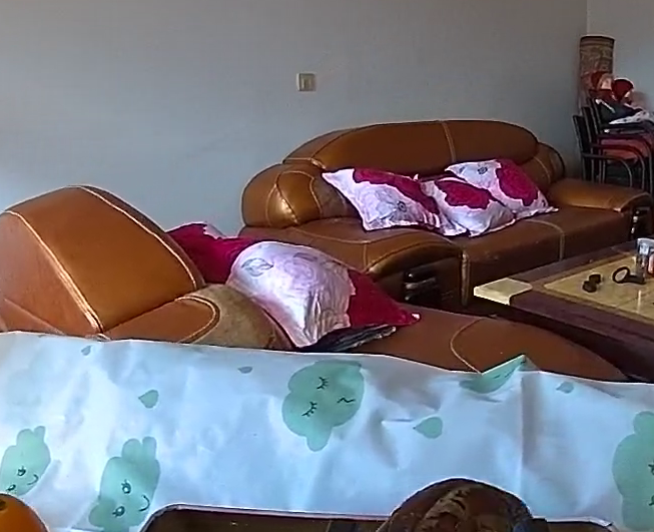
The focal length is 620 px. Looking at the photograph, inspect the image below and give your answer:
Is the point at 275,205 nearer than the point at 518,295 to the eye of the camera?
No

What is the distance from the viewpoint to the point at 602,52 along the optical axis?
414.8 centimetres

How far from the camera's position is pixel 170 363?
37.3 centimetres

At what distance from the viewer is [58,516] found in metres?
0.32

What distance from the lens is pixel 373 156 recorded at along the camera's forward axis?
2.89 metres

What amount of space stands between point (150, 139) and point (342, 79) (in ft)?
3.44

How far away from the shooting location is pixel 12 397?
394 mm

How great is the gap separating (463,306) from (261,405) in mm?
2116

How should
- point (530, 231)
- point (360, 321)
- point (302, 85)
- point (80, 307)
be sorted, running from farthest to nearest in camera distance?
1. point (302, 85)
2. point (530, 231)
3. point (360, 321)
4. point (80, 307)

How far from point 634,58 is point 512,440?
4.57 m

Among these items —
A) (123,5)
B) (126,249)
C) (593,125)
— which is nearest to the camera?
(126,249)

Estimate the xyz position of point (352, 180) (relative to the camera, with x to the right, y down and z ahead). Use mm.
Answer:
(99, -361, 2594)

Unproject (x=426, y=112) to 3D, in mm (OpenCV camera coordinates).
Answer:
(536, -884, 3413)

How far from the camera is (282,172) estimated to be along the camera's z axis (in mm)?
2718

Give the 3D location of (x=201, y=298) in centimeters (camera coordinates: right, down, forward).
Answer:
(-26.0, 6.0, 125.9)

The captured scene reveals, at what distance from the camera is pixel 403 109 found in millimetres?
3307

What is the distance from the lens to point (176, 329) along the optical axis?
1.16 metres

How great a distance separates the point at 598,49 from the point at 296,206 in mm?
3017

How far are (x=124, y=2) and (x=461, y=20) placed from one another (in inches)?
79.53

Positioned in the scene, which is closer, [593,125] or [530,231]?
[530,231]

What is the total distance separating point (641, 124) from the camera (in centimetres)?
358.8

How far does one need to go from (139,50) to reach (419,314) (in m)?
1.67

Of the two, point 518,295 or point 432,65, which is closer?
point 518,295
